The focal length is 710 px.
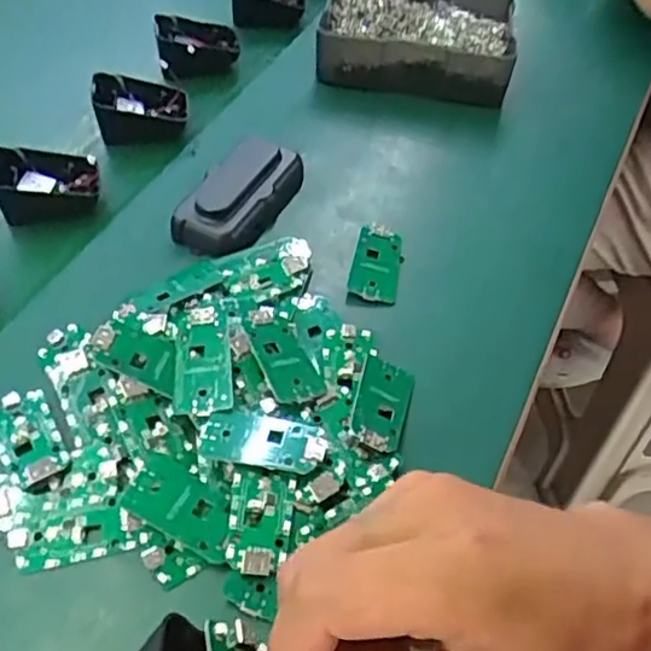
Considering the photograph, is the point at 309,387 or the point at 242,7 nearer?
the point at 309,387

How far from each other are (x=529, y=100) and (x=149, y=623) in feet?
1.65

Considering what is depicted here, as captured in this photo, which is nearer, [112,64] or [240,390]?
[240,390]

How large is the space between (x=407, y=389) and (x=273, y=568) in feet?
0.42

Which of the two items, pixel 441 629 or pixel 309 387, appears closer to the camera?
pixel 441 629

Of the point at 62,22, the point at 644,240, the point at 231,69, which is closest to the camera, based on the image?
the point at 231,69

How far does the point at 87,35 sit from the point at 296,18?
33.6 cm

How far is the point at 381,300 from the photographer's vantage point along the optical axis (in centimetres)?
45.5

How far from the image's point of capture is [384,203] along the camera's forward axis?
0.55 meters

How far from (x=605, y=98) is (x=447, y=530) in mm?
636

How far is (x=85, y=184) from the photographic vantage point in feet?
1.68

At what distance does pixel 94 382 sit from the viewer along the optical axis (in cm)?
38.8

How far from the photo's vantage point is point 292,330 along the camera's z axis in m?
0.42

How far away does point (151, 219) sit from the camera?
491 millimetres

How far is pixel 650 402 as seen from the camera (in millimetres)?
927

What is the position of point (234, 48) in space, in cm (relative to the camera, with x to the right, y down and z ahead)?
(-7.6, -23.3, 61.2)

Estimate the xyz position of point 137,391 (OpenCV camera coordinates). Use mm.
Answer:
(-101, 36, 385)

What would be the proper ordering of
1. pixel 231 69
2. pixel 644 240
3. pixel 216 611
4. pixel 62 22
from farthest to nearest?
pixel 62 22
pixel 644 240
pixel 231 69
pixel 216 611

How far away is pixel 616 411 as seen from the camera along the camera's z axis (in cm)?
101.2

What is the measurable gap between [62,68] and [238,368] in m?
0.65

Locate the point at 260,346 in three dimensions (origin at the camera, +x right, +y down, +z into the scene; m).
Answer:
(-0.037, 0.012, 0.402)

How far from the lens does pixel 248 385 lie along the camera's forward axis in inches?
15.58

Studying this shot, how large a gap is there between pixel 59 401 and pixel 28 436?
0.02 m
